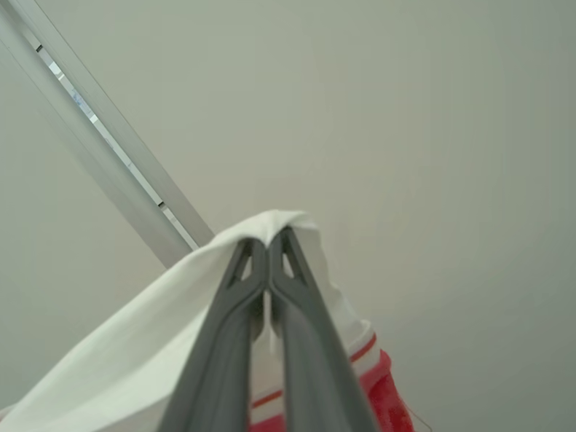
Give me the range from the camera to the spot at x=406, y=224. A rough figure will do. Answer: about 40 centimeters
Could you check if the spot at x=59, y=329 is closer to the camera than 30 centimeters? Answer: no
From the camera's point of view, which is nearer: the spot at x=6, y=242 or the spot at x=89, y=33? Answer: the spot at x=89, y=33
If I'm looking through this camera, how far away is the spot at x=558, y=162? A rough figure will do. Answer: about 37 centimeters
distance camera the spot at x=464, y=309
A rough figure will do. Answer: about 42 centimeters
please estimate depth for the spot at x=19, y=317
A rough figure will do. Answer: about 50 centimeters
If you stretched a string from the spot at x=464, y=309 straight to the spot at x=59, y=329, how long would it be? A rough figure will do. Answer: about 54 centimeters
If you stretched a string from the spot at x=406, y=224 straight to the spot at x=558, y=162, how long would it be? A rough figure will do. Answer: about 15 centimeters
